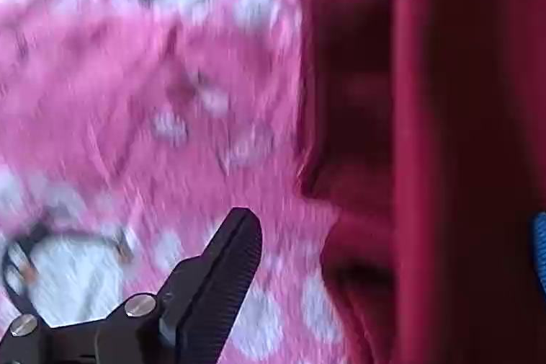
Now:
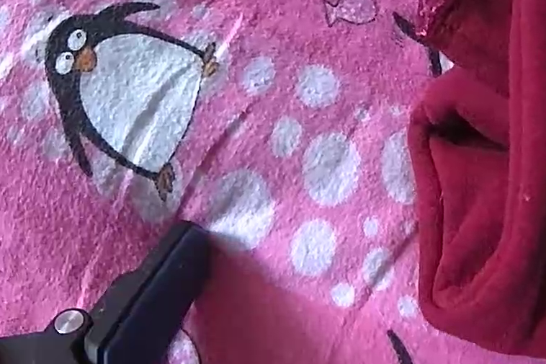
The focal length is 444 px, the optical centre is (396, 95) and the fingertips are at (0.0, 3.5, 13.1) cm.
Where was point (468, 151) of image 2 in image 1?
[380, 291]
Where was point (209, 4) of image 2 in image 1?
[109, 190]
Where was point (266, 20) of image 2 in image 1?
[162, 190]
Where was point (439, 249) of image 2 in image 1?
out of view
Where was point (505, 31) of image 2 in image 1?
[382, 164]
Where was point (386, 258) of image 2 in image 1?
out of view
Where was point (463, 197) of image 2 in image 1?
[385, 334]
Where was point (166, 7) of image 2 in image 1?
[74, 206]
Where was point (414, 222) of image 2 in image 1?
[346, 358]
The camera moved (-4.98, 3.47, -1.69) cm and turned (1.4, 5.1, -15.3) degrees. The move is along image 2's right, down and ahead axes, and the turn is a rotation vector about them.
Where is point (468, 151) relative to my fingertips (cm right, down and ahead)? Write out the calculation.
Same point in image 1: (380, 291)
Lens distortion: large, but it has little effect on this depth
With the camera's turn undone = (380, 291) rotated by (-1.4, -5.1, 15.3) degrees = (286, 290)
Shift in x = 286 - 468 = -182 px
Pixels from centre = 286 - 396 = -110 px
Depth = (focal length * move right - pixels from centre * move ahead) / shift = (444 * (-4.98) - (-110) * (-1.69)) / (-182) = (-2211.12 - 185.9) / (-182) = -2397.02 / (-182) = 13.2 cm
Right of the camera = (x - centre x) * depth / focal length = (468 - 396) * 13.2 / 444 = 2.1 cm
Down from the camera = (y - centre y) * depth / focal length = (151 - 95) * 13.2 / 444 = 1.7 cm
From the fingertips = (right, down, depth) - fingertips = (2.1, 1.7, 13.2) - (0.0, 3.5, 13.1) = (2.1, -1.8, 0.1) cm
Between the fingers? maybe
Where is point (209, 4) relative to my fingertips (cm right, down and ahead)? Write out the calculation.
Same point in image 1: (109, 190)
Lens distortion: too large to triangulate
Depth ~ 12.6 cm
Right of the camera ~ -5.7 cm
Down from the camera ~ -2.8 cm
From the fingertips = (right, down, depth) - fingertips = (-5.7, -2.8, 12.6) - (0.0, 3.5, 13.1) = (-5.7, -6.3, -0.5) cm
Between the fingers? no
